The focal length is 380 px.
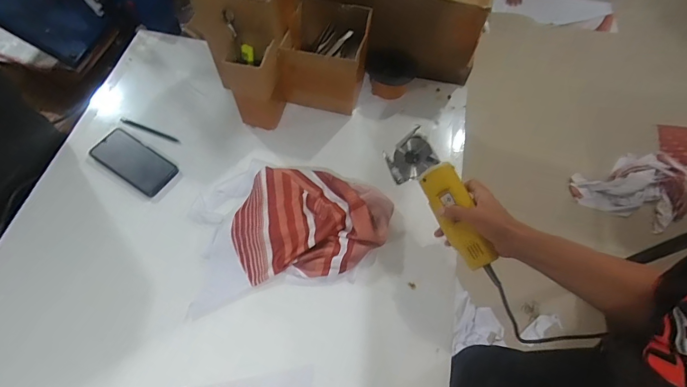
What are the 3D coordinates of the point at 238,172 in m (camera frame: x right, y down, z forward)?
(-0.209, -0.041, 0.743)

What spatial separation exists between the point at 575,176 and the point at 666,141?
1.720 feet

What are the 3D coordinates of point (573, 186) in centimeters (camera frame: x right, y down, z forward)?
(100.0, -3.0, 163.1)

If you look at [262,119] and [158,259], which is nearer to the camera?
[158,259]

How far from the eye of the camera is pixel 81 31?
3.137 feet

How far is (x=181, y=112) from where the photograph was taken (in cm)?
81.5

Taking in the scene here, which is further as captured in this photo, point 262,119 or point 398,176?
point 262,119

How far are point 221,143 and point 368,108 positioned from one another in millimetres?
323

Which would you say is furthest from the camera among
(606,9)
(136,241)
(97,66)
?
(606,9)

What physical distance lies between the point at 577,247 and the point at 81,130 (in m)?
0.90

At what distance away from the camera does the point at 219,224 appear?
0.69 m

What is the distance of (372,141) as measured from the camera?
0.83m

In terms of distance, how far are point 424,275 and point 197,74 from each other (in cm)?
66.6

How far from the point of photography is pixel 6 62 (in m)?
0.98

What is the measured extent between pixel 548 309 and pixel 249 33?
4.582ft

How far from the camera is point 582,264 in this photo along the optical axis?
48.9 centimetres

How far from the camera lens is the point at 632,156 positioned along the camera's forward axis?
171.1cm

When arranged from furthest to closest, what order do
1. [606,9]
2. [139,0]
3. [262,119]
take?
[606,9] → [139,0] → [262,119]

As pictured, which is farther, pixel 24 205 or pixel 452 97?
pixel 452 97

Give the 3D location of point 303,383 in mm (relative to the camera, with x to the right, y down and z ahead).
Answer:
(-61, 292, 576)

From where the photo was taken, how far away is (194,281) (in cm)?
64.4

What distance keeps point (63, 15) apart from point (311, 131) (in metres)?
0.72

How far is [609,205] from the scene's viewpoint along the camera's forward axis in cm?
161.0
